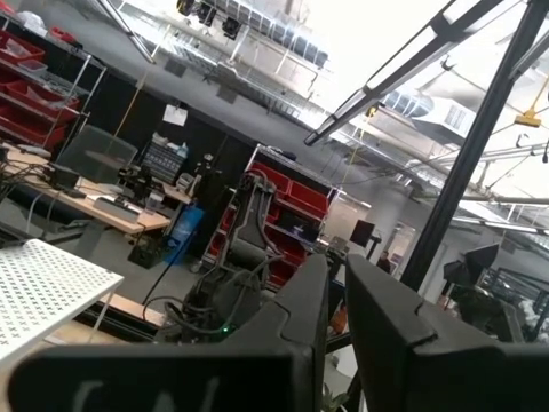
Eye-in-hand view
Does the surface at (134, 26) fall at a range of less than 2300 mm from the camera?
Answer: no
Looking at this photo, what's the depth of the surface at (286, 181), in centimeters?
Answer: 425.5 cm
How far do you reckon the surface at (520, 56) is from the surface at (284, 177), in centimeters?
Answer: 364.2 cm
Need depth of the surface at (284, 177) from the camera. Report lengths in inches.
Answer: 168.1 in
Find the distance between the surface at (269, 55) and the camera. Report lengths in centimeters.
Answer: 401.7 cm
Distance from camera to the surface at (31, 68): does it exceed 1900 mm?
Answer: yes
